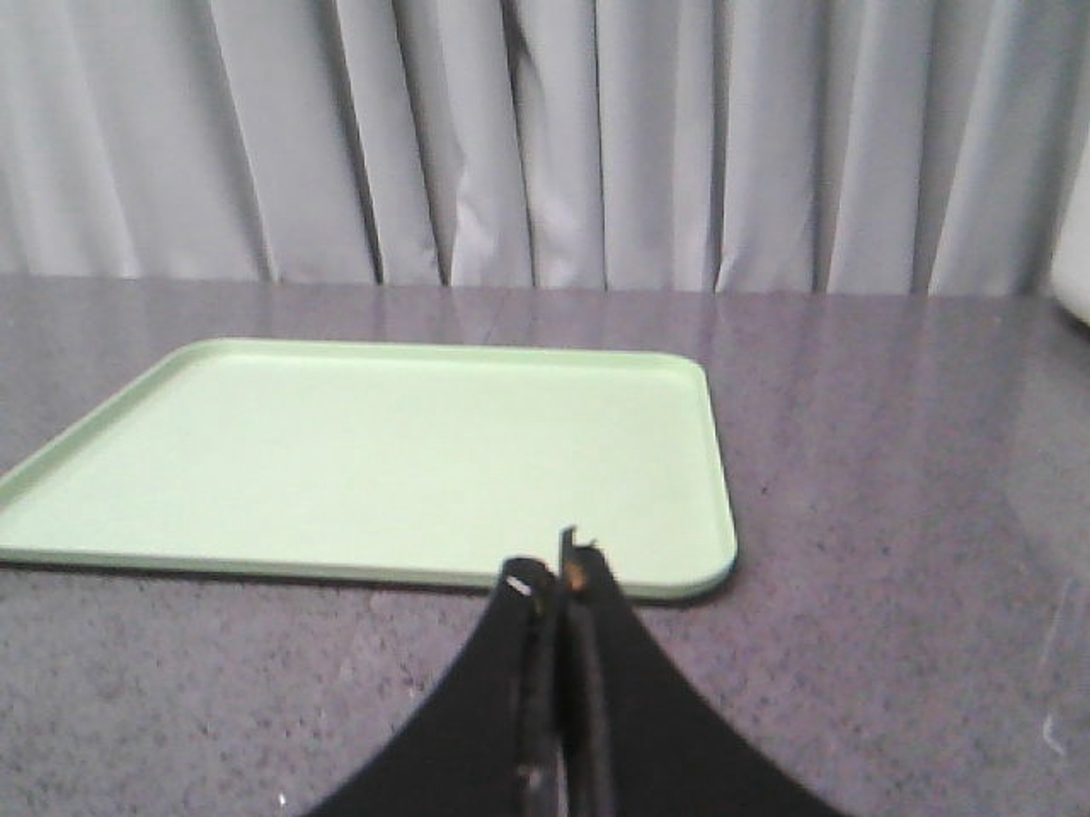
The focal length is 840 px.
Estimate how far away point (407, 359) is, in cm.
61.6
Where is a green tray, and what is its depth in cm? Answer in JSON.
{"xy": [266, 458], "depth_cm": 48.1}
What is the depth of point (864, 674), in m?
0.33
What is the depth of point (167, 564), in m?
0.38
